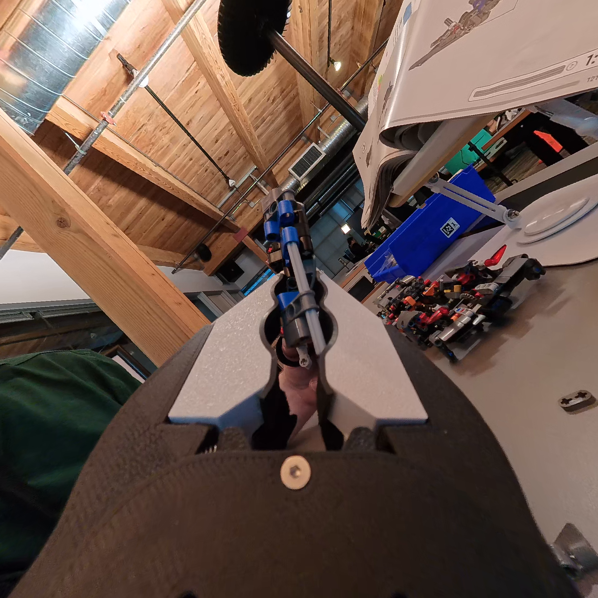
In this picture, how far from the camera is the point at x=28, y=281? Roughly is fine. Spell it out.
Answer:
Eighty-four inches.
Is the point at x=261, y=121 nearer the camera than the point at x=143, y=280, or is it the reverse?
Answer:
The point at x=143, y=280.
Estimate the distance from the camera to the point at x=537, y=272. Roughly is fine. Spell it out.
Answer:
Nine inches.
